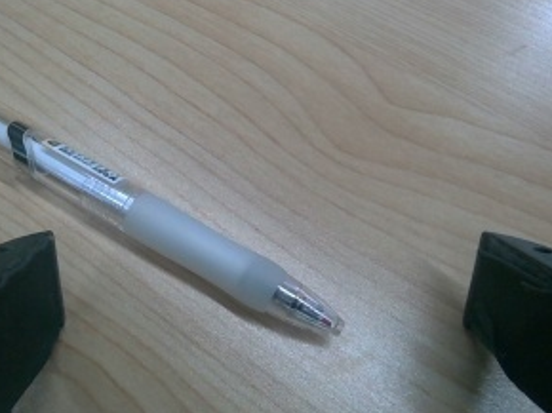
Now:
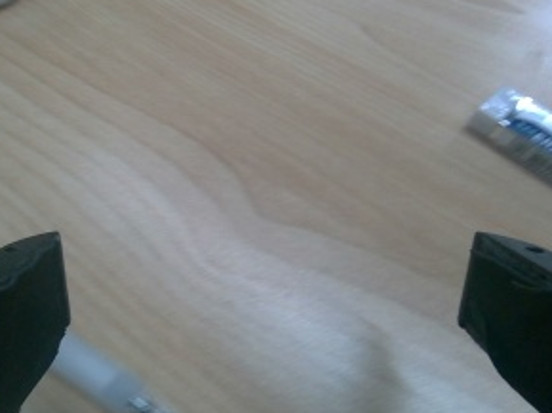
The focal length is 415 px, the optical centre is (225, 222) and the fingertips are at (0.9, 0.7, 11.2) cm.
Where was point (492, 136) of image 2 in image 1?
out of view
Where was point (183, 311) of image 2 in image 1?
[312, 199]
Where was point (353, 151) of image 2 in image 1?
[484, 40]
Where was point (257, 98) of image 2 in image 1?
out of view
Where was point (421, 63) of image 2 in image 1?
out of view
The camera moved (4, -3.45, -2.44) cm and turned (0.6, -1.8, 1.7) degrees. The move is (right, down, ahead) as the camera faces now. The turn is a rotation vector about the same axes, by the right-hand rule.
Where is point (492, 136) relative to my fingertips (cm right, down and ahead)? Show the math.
In image 1: out of view, so can't triangulate
Depth ~ 15.6 cm
Right of the camera = (x - centre x) * depth / focal length = (492 - 225) * 15.6 / 415 = 10.0 cm
Down from the camera = (y - centre y) * depth / focal length = (136 - 222) * 15.6 / 415 = -3.2 cm
Offset = (right, down, depth) - fingertips = (10.0, -3.2, 15.6) - (0.9, 0.7, 11.2) = (9.1, -3.9, 4.4) cm
Is that point where the fingertips would close? no
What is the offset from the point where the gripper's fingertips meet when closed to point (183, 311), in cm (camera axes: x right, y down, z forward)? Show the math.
In image 1: (312, 199)
Lens distortion: small
Corrected for the turn = (312, 199) rotated by (-0.6, 1.8, -1.7) degrees = (325, 200)
Parallax in x = 325 - 183 = 142 px
Pixels from centre = 325 - 225 = 100 px
Depth = (focal length * move right - pixels from centre * move ahead) / parallax = (415 * 4 - 100 * (-2.44)) / 142 = (1660 - (-244)) / 142 = 1904 / 142 = 13.4 cm
Right of the camera = (x - centre x) * depth / focal length = (183 - 225) * 13.4 / 415 = -1.4 cm
Down from the camera = (y - centre y) * depth / focal length = (311 - 222) * 13.4 / 415 = 2.9 cm
Offset = (right, down, depth) - fingertips = (-1.4, 2.9, 13.4) - (0.9, 0.7, 11.2) = (-2.3, 2.2, 2.2) cm
Is that point where the fingertips would close? no
